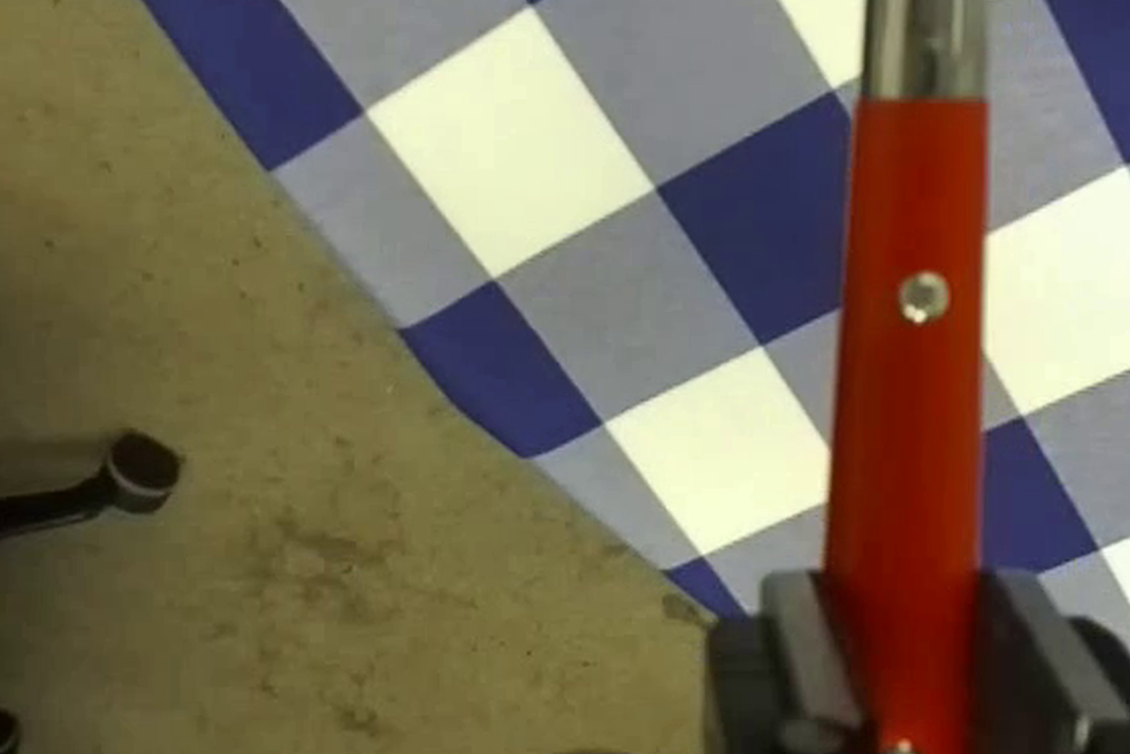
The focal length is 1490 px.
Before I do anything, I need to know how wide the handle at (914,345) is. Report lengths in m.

Around 0.015 metres across.

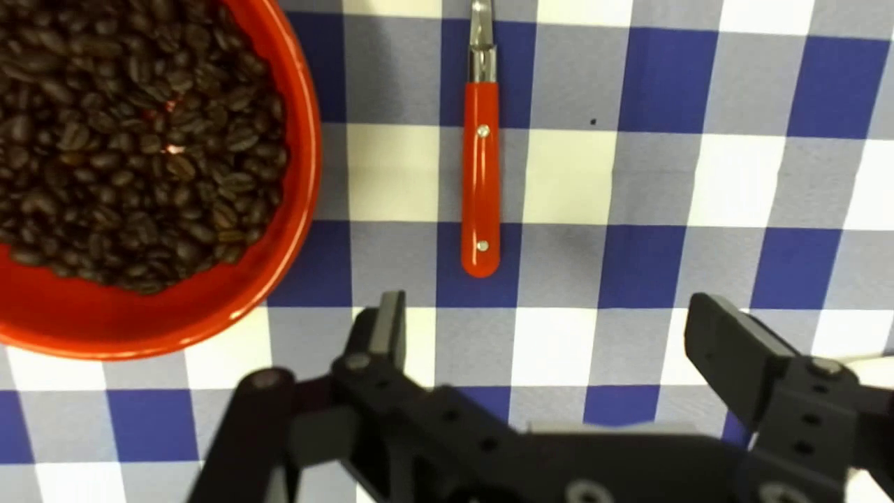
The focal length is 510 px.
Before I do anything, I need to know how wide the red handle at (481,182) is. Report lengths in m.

Around 0.016 metres across.

